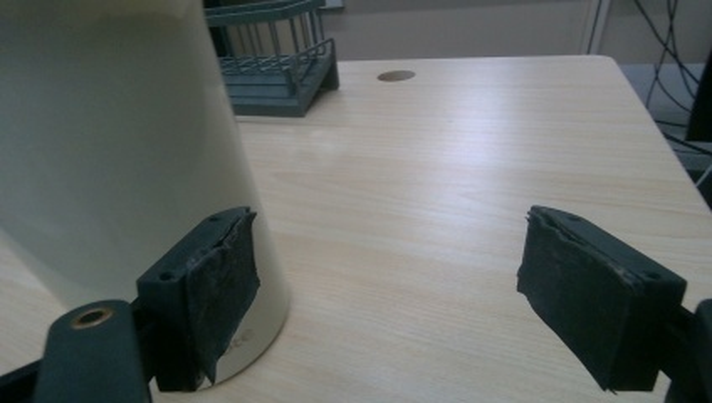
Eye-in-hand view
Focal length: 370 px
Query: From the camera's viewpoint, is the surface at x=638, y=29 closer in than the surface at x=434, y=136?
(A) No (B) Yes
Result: A
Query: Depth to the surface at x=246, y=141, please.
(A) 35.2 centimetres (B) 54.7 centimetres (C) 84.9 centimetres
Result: A
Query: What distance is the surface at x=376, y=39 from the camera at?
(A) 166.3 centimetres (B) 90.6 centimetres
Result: A
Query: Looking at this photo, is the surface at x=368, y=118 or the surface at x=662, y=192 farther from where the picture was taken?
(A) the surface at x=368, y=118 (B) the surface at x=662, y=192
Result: A
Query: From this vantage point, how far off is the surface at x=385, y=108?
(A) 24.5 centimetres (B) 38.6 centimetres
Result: B
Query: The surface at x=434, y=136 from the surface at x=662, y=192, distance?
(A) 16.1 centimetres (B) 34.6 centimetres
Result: A
